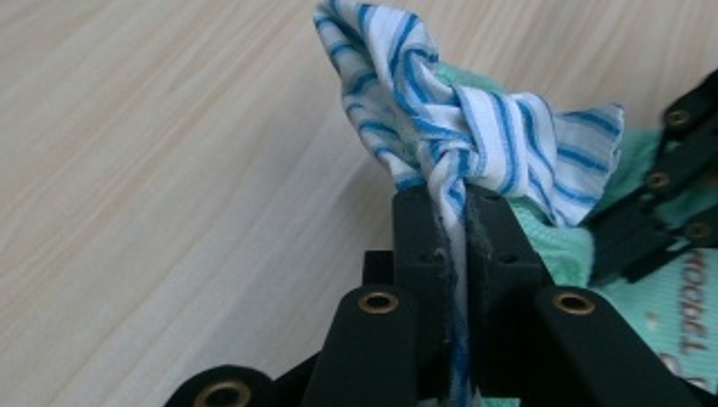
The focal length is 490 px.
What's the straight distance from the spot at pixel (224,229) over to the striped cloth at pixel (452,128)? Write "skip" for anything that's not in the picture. 0.123 meters
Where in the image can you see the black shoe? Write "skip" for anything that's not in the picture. skip
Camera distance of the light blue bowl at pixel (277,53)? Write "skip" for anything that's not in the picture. skip
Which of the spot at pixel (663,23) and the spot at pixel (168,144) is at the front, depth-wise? the spot at pixel (168,144)
